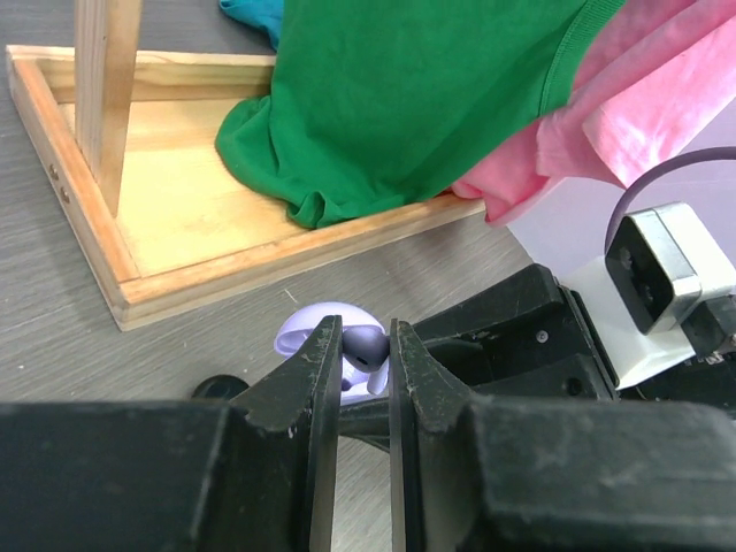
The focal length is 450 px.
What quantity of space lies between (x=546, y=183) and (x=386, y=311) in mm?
199

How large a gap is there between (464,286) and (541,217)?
215mm

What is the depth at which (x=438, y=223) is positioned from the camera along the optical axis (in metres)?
0.571

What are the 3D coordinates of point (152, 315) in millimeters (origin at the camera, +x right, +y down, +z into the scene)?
(-159, 28, 331)

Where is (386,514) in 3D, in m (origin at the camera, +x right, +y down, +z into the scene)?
(0.015, 0.191, 0.361)

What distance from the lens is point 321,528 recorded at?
0.274 feet

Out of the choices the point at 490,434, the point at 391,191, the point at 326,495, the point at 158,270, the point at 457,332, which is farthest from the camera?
the point at 391,191

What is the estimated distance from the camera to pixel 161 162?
0.414 m

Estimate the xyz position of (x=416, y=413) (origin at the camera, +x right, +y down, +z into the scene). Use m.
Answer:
(0.008, 0.022, 0.074)

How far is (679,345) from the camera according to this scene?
18.1 centimetres

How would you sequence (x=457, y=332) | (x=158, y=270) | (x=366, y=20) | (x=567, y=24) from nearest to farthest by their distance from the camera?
(x=457, y=332) < (x=567, y=24) < (x=158, y=270) < (x=366, y=20)

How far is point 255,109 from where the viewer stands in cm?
48.4

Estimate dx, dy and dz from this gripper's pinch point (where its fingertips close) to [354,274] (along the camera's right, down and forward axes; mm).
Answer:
(-12, -21, 321)

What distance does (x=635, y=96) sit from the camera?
1.016ft

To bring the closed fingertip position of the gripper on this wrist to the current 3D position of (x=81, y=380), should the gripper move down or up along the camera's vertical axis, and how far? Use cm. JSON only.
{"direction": "down", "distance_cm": 5.2}

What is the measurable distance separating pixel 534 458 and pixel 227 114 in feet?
1.694

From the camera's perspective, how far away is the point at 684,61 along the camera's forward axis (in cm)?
29.0

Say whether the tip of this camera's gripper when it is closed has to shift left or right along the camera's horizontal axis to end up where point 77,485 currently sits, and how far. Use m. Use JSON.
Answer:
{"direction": "left", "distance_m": 0.018}

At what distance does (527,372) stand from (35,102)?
1.252 ft

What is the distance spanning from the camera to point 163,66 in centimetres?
41.4

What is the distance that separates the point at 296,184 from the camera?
0.460 metres

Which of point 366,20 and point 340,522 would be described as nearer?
point 340,522

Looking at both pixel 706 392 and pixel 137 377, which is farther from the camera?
pixel 137 377

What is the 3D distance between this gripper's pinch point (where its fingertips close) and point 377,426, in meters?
0.069

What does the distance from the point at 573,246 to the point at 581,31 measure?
40.3 cm

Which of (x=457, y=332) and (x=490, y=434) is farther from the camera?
(x=457, y=332)

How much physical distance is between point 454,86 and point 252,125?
21.2cm
